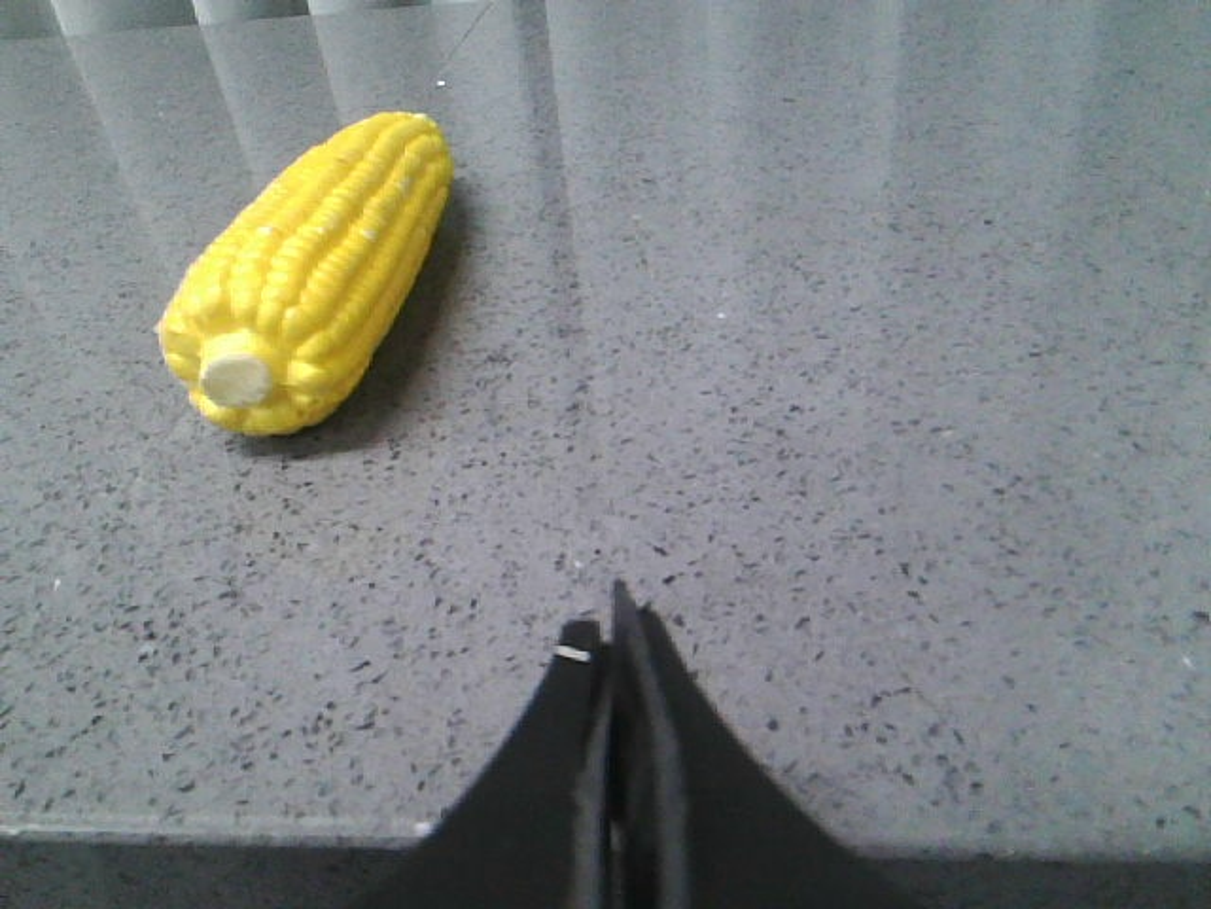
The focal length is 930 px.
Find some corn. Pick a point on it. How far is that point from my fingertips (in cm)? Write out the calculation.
Where the fingertips would meet: pixel (623, 688), depth: about 11.7 cm
Corn: pixel (275, 322), depth: about 21.4 cm
Ahead = object depth - fingertip depth = 21.4 - 11.7 = 9.7 cm
Right of the fingertips: about -7.7 cm
Down from the fingertips: about -5.7 cm
Straight-line distance = sqrt(ahead^2 + right^2 + down^2) = sqrt(9.7^2 + (-7.7)^2 + (-5.7)^2) = 13.6 cm
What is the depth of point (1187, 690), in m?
0.157
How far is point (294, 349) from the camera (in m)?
0.217
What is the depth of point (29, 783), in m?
0.164
